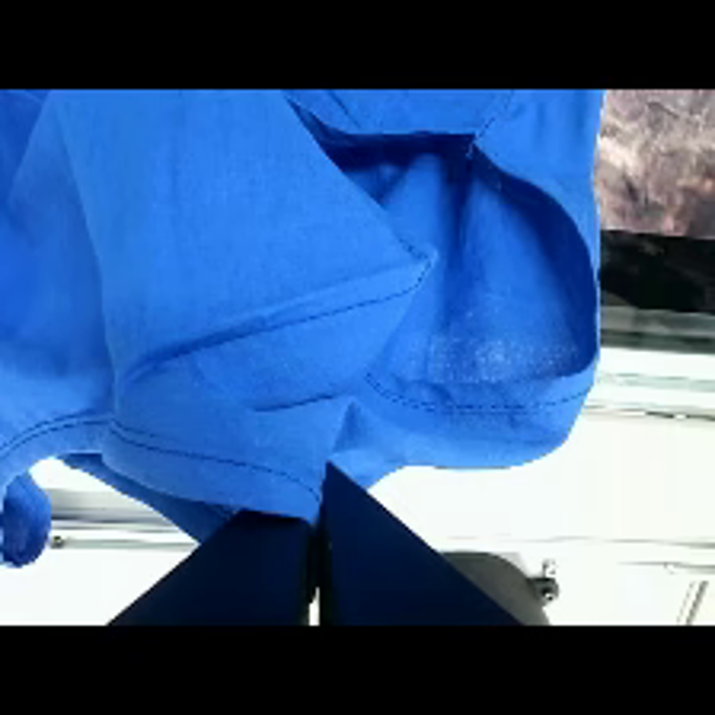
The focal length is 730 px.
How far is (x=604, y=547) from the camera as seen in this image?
1.485ft

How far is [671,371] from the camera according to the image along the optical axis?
1.337ft

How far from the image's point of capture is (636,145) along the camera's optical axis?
1.163 feet

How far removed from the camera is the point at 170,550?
0.434 m

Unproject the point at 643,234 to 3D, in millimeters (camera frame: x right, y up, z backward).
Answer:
(170, 83, -374)

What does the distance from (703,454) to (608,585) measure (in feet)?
0.333

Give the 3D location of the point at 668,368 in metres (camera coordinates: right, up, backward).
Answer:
(0.198, 0.015, -0.407)

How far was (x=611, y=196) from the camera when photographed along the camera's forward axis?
1.193ft

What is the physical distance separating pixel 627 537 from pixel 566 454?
76 mm

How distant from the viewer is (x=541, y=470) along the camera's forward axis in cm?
42.6

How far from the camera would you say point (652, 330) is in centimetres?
39.6

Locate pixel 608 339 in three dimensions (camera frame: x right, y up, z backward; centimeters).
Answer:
(16.1, 3.1, -39.6)

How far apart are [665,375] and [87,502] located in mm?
333

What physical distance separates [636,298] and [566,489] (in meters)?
0.118

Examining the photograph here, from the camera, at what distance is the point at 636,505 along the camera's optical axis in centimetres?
44.2

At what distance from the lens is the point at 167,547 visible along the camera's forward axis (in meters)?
0.433

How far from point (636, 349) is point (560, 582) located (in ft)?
0.510
